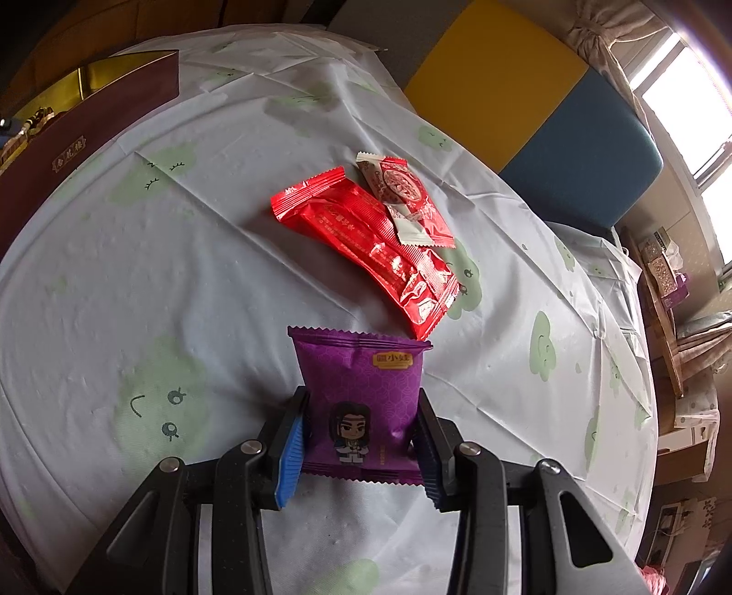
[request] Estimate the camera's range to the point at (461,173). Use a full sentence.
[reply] Judging by eye, the point at (461,173) is 24.8 centimetres from the camera.
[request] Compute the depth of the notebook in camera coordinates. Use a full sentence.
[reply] I can't tell, because I don't see any notebook.
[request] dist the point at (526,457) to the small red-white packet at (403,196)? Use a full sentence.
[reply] From the point at (526,457) to the small red-white packet at (403,196) it is 19.6 centimetres.
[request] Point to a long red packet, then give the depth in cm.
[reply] (375,238), 15.3 centimetres
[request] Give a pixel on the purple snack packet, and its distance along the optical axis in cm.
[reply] (361,403), 9.6 centimetres
